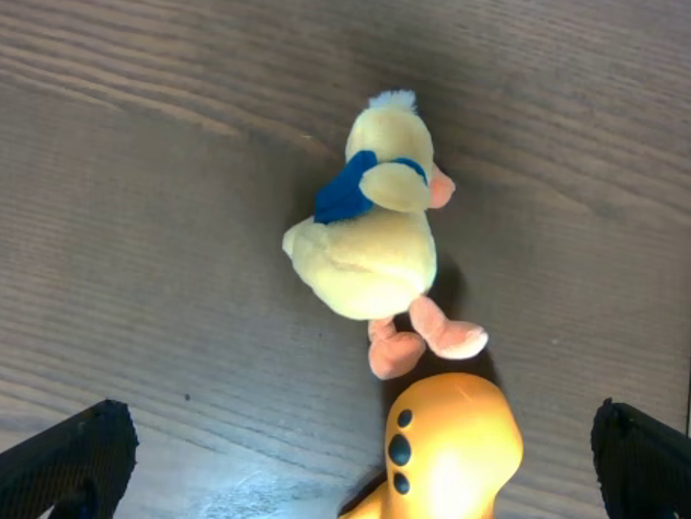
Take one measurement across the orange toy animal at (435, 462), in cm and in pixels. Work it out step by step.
Physical span ≈ 5.6 cm
Opposite edges: (385, 439), (497, 492)
Span in pixels = √((497 − 385)² + (492 − 439)²) = 124 px
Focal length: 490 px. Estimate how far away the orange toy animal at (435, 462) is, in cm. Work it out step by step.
Depth = focal length × physical span / span in pixels = 490 × 5.6 / 124 = 22.1 cm
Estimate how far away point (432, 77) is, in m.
0.313
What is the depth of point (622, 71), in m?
0.322
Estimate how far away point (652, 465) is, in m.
0.075
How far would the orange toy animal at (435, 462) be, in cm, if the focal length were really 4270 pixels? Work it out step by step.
Depth = focal length × physical span / span in pixels = 4270 × 5.6 / 124 = 192.8 cm
